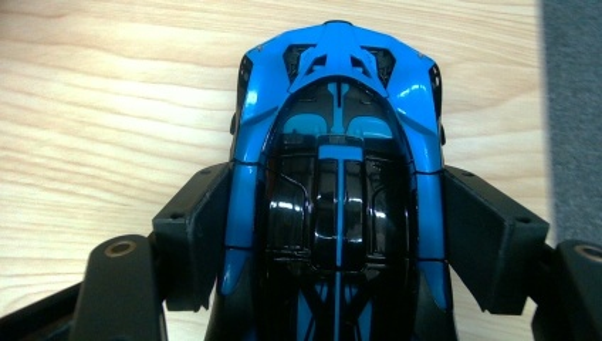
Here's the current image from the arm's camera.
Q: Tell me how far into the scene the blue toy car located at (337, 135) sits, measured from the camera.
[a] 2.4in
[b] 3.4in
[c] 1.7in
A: [b]
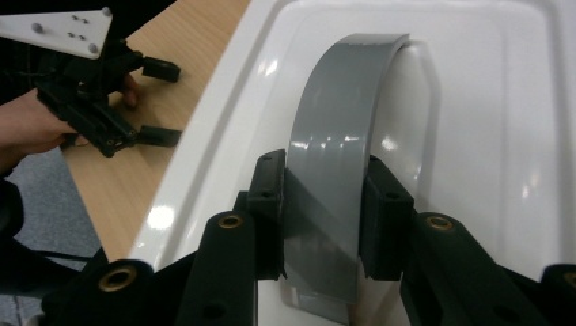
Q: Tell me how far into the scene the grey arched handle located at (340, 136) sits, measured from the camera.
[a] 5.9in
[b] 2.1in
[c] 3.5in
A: [c]
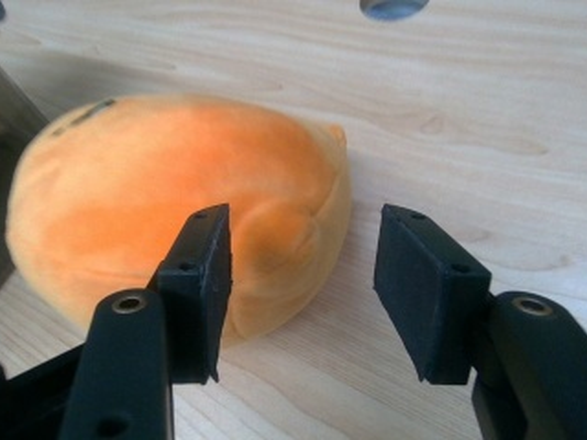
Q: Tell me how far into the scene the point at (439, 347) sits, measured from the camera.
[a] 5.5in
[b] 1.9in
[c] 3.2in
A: [c]
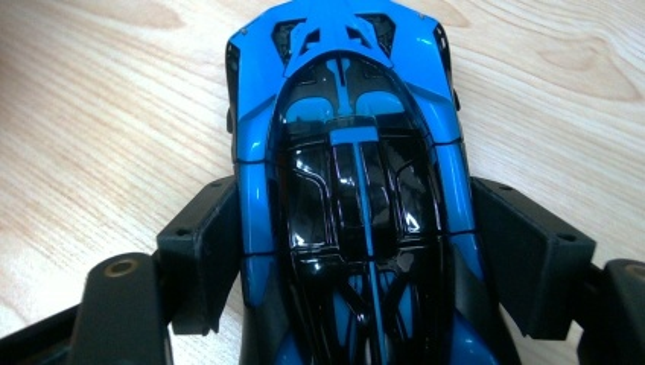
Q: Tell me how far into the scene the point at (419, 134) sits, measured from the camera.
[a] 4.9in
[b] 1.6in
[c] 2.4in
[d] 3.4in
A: [d]
